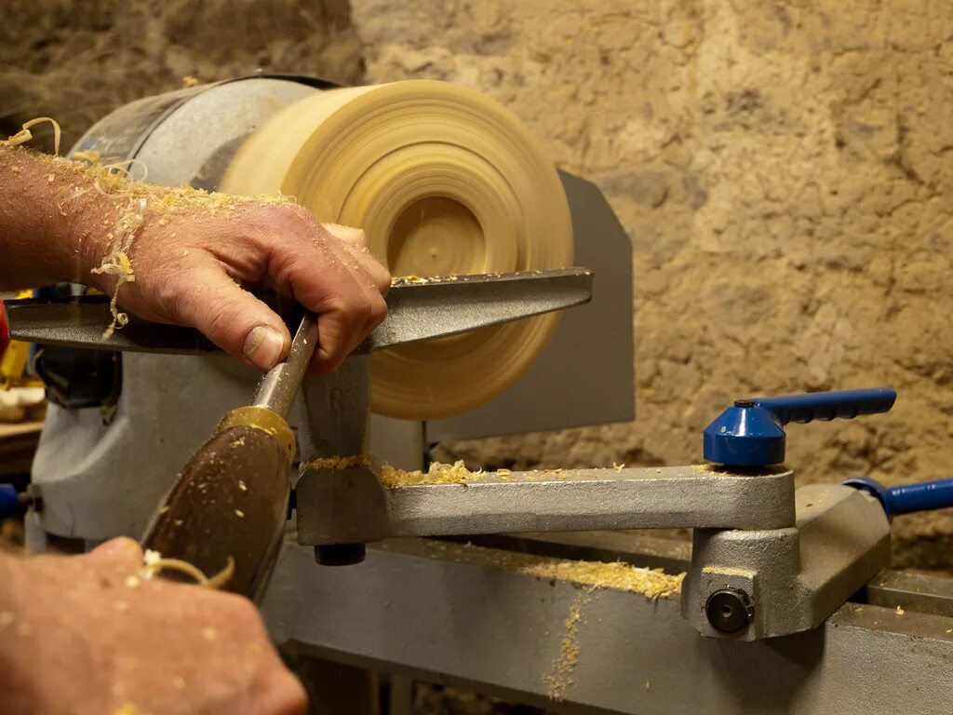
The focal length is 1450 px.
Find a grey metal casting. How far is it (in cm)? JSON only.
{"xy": [395, 330], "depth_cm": 72.8}
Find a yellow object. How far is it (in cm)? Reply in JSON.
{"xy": [424, 214], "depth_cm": 84.3}
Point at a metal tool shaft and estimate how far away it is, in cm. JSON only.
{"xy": [288, 370], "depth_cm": 64.1}
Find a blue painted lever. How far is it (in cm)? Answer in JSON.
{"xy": [771, 413], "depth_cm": 76.1}
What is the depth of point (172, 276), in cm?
68.0
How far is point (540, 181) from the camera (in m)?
0.870
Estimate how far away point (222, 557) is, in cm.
50.7
